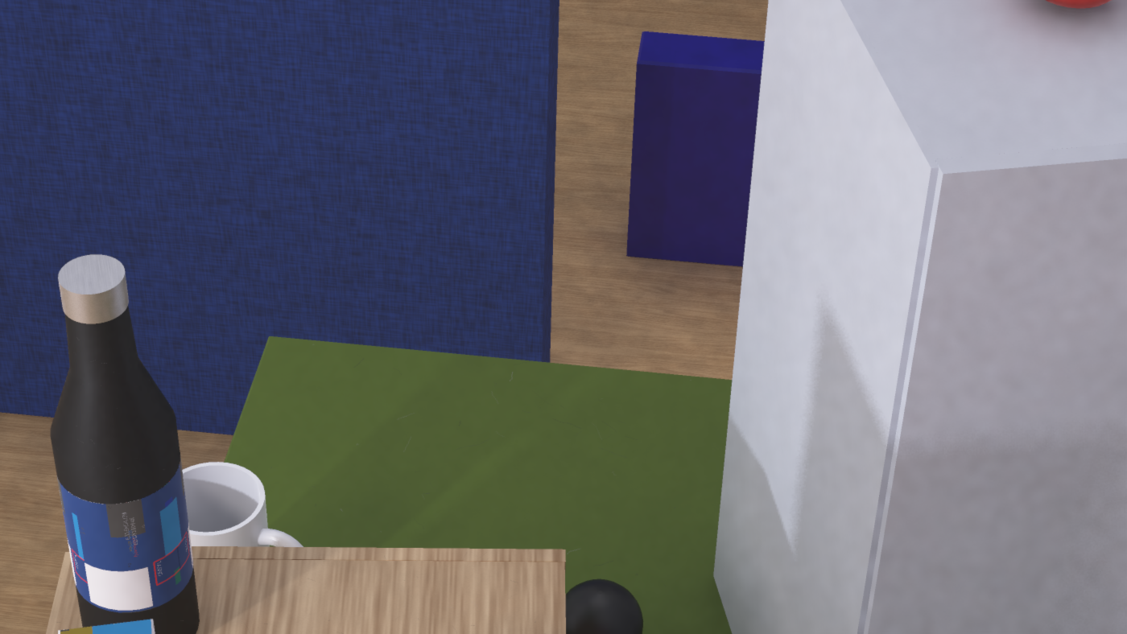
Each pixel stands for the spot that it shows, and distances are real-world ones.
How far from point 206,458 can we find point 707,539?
60.22 inches

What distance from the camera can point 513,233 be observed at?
8.699ft

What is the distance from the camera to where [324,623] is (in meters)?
1.129

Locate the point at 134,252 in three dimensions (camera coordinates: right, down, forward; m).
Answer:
(-0.546, -0.083, 2.741)

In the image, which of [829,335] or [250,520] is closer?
[829,335]

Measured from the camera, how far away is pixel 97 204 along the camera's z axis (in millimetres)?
2700

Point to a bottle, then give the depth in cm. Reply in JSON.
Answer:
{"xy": [119, 464], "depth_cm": 101.7}

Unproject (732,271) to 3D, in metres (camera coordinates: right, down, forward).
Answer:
(0.255, -0.068, 3.238)

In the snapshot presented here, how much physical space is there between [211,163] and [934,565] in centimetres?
170.7

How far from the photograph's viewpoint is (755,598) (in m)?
1.330

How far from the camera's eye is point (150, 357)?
285.0 cm

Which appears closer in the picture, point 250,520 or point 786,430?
point 786,430

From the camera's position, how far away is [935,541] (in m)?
1.068

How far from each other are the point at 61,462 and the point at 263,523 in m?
0.321

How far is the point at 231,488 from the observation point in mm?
1368

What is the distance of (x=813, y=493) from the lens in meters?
1.171

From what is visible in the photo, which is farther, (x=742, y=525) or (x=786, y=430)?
(x=742, y=525)

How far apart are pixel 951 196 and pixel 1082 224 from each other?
2.64 inches
